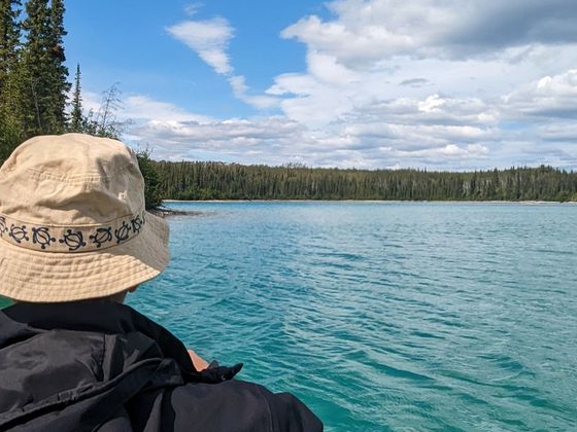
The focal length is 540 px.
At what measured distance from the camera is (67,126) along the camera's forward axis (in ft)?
170

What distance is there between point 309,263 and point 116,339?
20.6 meters

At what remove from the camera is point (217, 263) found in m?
20.9

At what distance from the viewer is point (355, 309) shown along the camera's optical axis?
13.5 metres

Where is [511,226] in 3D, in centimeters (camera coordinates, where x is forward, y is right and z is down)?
(5443, 1945, 83)

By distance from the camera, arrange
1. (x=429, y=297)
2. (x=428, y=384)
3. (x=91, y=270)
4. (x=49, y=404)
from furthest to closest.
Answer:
(x=429, y=297)
(x=428, y=384)
(x=91, y=270)
(x=49, y=404)

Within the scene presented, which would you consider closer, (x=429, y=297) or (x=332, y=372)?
(x=332, y=372)

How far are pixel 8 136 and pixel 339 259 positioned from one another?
94.4 ft

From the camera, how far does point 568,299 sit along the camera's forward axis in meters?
16.1

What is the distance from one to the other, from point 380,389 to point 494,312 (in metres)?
6.75

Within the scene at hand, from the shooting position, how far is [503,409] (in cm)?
783

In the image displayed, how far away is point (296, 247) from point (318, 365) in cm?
1957

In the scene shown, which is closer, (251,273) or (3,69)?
(251,273)

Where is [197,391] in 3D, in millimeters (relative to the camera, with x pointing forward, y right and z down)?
(1423, -246, 460)

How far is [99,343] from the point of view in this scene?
1.40 m

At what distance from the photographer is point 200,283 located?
16.2 meters

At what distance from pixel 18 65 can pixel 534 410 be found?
46627mm

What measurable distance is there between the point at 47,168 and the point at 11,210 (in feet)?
0.59

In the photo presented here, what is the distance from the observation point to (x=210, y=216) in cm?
6118

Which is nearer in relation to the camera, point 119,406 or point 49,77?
point 119,406

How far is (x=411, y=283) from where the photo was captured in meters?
17.8

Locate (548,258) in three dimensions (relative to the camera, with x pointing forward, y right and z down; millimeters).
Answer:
(26254, 10787, 1760)

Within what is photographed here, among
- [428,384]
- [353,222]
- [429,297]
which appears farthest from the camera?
[353,222]
